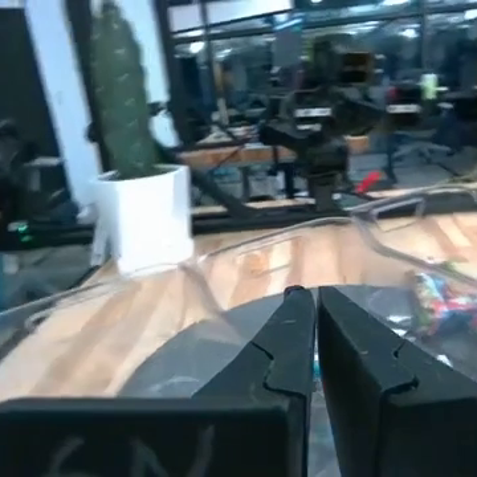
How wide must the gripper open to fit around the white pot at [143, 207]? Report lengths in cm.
12.7
